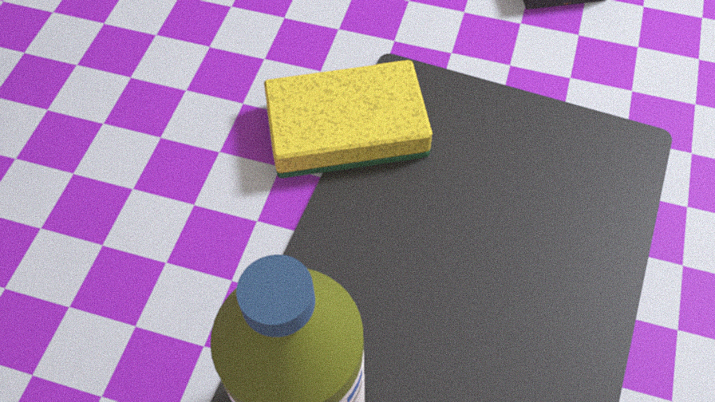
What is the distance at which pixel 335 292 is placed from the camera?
0.330 m

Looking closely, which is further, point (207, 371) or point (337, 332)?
point (207, 371)

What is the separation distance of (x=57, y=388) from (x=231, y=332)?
18.6 cm

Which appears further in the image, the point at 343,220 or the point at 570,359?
the point at 343,220

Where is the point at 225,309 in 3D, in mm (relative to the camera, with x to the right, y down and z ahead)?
(-59, 48, 329)

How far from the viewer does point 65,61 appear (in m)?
0.575

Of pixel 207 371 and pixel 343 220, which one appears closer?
pixel 207 371

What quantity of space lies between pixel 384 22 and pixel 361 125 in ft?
0.424

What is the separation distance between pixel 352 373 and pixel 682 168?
31.5 cm

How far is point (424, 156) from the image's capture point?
20.41 inches

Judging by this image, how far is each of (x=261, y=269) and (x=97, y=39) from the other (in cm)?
37.2

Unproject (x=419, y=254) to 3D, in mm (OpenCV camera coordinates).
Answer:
(40, 34, 481)

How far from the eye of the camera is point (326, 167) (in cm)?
51.0

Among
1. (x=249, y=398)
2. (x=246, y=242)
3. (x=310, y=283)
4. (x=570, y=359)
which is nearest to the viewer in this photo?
(x=310, y=283)

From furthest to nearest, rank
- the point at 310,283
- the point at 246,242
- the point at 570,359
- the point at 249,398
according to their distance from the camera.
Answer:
the point at 246,242, the point at 570,359, the point at 249,398, the point at 310,283

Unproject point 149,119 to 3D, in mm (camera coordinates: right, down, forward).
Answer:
(-153, -60, 544)

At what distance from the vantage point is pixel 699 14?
59.2 cm

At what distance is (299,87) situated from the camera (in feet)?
1.709

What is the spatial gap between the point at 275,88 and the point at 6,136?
0.658 ft

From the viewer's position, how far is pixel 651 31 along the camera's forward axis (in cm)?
58.3

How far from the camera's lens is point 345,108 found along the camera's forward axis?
20.11 inches

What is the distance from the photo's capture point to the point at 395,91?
0.518 metres

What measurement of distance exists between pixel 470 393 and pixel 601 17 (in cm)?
33.1
